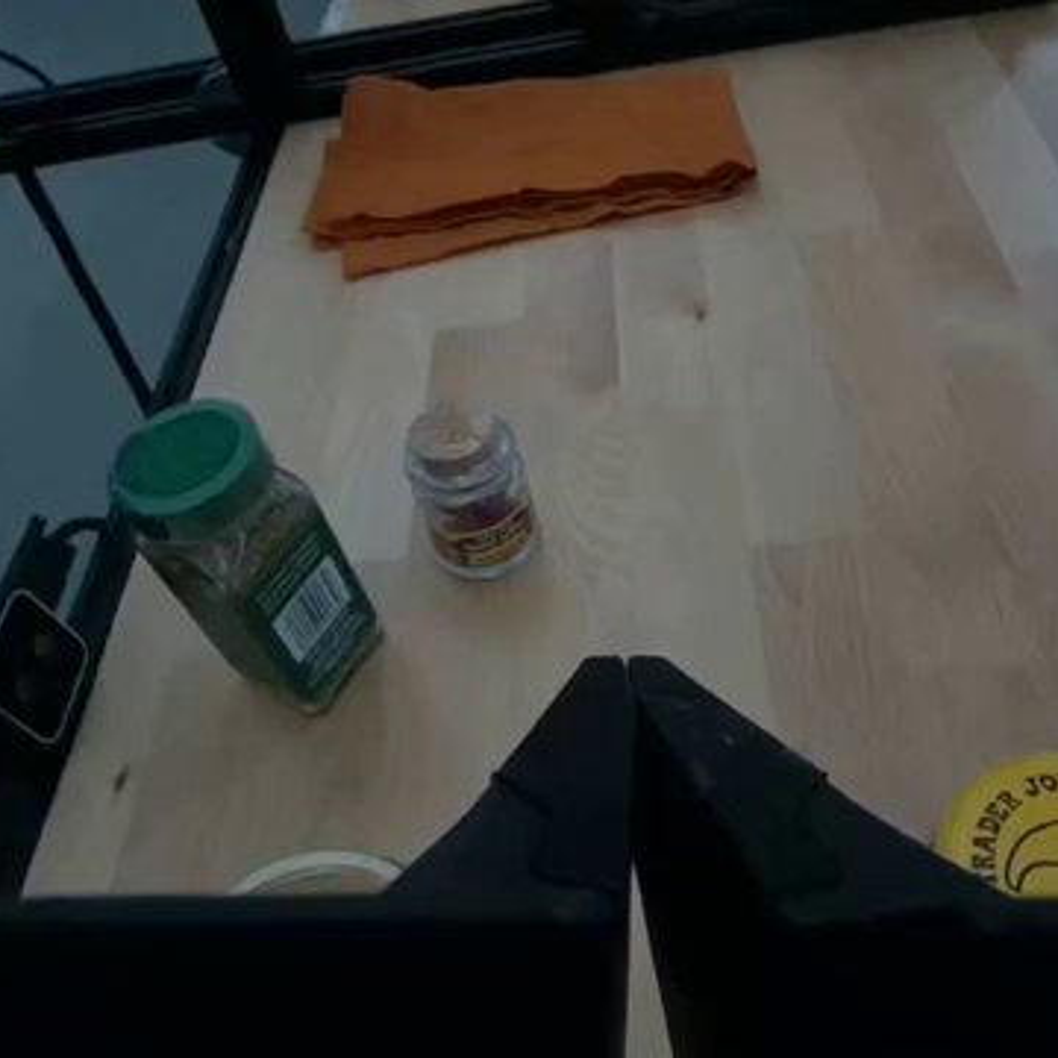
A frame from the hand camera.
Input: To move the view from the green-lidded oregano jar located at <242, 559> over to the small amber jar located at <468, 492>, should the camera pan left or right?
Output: right
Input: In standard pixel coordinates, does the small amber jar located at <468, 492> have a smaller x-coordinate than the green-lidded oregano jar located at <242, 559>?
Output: no
